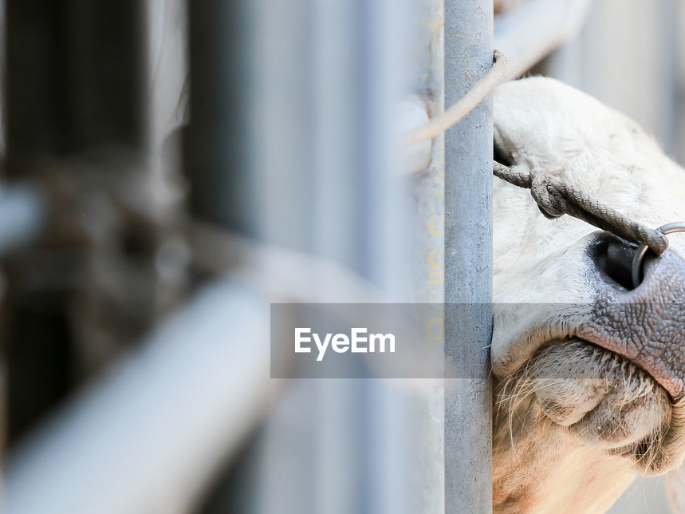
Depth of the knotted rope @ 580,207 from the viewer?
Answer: 114.8 centimeters
